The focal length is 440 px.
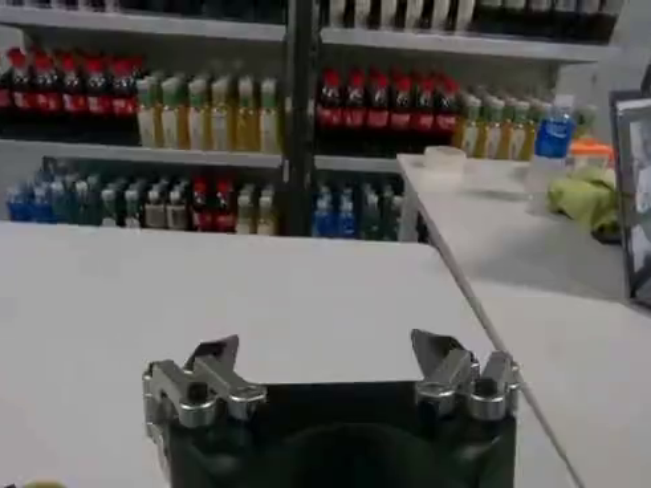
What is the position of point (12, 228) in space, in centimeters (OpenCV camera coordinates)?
(-44.1, -2.1, 60.4)

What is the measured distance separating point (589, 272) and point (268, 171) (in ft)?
3.721

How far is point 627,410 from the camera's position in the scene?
1.231ft

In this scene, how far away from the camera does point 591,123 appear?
1355mm

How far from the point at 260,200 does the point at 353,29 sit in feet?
1.865

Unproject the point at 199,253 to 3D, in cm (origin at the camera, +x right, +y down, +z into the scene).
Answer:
(-16.7, 1.3, 57.8)

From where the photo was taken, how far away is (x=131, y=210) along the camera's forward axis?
4.572 ft

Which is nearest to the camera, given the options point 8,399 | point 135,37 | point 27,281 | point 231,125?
point 8,399

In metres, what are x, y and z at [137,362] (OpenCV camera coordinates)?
(-0.167, 0.105, 0.382)

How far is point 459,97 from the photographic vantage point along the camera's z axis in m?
1.359

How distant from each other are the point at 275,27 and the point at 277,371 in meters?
1.115

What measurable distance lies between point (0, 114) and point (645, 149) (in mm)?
1570

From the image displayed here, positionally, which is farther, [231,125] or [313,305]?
[231,125]

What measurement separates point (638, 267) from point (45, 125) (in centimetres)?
150.0

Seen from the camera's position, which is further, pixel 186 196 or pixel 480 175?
pixel 186 196

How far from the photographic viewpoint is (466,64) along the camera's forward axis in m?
1.551

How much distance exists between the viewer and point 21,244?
56.4 cm

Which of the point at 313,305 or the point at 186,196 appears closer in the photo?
the point at 313,305

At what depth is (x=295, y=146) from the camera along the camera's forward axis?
4.073 ft

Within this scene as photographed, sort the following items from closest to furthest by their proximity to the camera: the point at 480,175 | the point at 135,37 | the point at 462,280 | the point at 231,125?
the point at 462,280 → the point at 480,175 → the point at 231,125 → the point at 135,37

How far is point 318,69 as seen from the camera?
3.900 ft

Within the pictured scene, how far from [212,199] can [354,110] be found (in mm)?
522

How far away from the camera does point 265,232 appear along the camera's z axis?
1.424 meters
